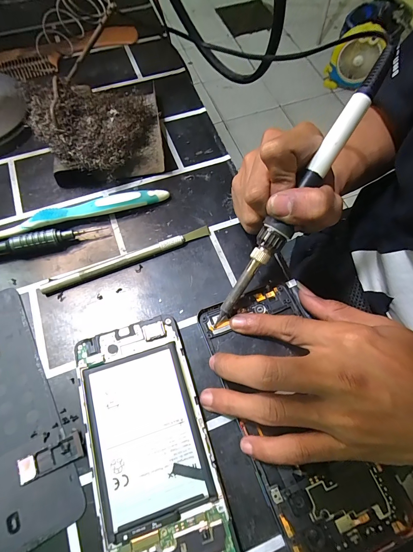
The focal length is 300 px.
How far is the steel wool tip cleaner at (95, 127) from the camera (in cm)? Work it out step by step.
Opposite edges: (30, 128), (161, 128)
Actual size ≈ 11.9 cm
Apparent size = 161 − 30 = 131 px
Distance = focal length × actual size / apparent size = 300 × 11.9 / 131 = 27.3 cm
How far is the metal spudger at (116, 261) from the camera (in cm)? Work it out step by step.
Opposite edges: (40, 291), (209, 228)
Actual size ≈ 14.7 cm
Apparent size = √((209 − 40)² + (291 − 228)²) = 180 px
Distance = focal length × actual size / apparent size = 300 × 14.7 / 180 = 24.5 cm
